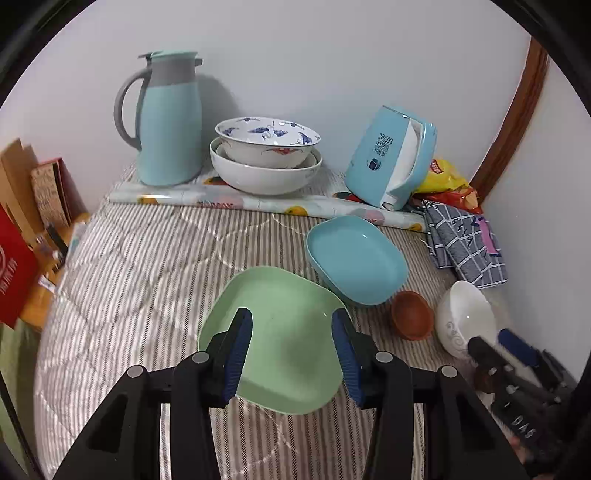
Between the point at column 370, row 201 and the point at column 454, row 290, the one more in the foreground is the point at column 454, row 290.
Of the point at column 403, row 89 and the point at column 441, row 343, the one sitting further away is the point at column 403, row 89.
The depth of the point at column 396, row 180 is 0.361 metres.
